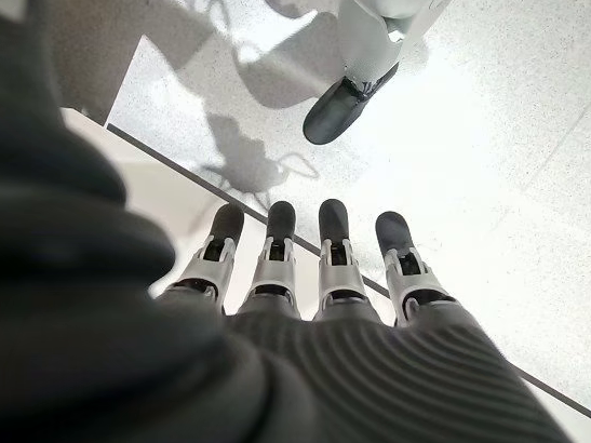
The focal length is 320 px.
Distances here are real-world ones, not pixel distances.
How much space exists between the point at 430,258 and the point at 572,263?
0.216 metres

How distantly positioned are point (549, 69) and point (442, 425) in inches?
23.70

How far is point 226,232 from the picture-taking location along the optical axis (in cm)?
13.3

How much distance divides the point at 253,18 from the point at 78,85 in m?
0.343

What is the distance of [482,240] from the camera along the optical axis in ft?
1.791

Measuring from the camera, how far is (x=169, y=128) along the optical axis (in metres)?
0.561

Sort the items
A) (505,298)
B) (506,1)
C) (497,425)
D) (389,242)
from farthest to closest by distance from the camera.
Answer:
(505,298) > (506,1) > (389,242) > (497,425)

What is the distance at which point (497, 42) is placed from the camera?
0.478m

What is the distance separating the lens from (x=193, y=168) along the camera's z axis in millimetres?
572

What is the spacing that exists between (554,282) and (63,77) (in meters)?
0.922

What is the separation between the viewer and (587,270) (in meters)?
0.539

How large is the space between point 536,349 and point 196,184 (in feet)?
2.088

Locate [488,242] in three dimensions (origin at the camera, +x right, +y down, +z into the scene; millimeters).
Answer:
(315, 34, 546)

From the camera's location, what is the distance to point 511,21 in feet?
1.540

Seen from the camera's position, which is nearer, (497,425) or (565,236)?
(497,425)

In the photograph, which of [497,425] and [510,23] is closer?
[497,425]

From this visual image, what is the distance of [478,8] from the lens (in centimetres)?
47.0

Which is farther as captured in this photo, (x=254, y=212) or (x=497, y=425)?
(x=254, y=212)

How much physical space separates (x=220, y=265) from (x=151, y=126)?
21.15 inches

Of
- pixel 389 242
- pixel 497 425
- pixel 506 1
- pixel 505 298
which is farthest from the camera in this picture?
pixel 505 298

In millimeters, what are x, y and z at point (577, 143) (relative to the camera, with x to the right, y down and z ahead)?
(419, -117, 497)

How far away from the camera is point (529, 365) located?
579 millimetres

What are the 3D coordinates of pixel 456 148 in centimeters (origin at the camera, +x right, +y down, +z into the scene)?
(25.1, -11.5, 51.9)
